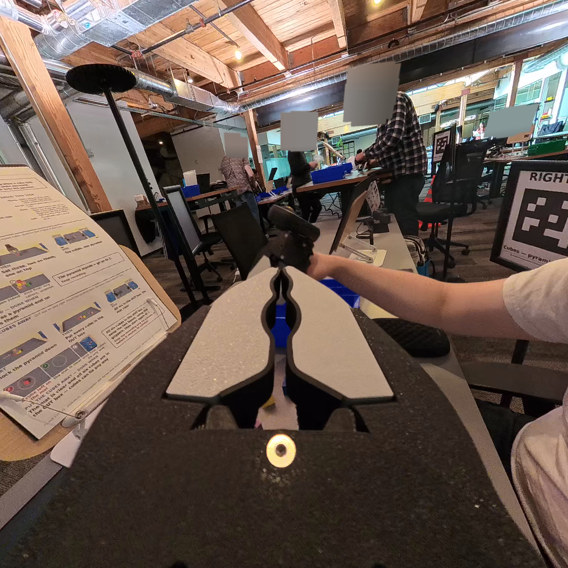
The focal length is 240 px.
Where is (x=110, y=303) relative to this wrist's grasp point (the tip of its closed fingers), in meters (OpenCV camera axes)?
(-0.331, 0.045, 0.311)

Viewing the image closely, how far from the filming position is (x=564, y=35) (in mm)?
4062

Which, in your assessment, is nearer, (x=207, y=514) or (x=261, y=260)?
(x=207, y=514)

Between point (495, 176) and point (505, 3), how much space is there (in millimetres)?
2667

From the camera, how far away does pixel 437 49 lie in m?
4.343

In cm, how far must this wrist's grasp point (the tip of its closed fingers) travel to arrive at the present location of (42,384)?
42.6

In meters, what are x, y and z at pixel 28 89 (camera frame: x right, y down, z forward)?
(-2.284, -1.734, 2.128)

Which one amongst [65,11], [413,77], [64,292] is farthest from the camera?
[413,77]

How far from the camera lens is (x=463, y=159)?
2278mm

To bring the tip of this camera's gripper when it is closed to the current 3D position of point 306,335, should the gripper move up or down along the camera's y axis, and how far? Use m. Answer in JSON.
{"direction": "down", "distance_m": 0.026}

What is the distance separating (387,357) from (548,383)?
734mm

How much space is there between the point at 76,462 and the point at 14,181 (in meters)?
0.644

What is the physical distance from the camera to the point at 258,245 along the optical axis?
1683mm

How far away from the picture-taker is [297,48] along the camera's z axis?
4992mm

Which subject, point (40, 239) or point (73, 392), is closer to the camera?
point (73, 392)

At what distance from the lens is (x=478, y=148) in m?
2.241

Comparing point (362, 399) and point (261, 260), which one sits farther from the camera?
point (261, 260)

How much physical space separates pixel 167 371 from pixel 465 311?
0.531m

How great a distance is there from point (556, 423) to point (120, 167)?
21.118ft

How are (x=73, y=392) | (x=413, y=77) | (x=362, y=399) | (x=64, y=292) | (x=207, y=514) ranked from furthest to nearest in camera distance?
(x=413, y=77) → (x=64, y=292) → (x=73, y=392) → (x=362, y=399) → (x=207, y=514)

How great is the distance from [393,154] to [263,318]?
7.385 ft

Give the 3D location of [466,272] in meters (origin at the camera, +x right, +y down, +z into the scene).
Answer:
(1.661, -0.101, 2.167)

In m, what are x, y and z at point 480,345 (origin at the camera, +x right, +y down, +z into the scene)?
(1.188, 0.371, 1.442)

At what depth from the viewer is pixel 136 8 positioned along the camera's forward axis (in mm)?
2007

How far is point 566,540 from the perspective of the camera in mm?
295

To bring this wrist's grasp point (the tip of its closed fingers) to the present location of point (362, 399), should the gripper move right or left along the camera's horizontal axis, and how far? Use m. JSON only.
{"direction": "right", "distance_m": 0.022}

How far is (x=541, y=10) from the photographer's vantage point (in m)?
3.832
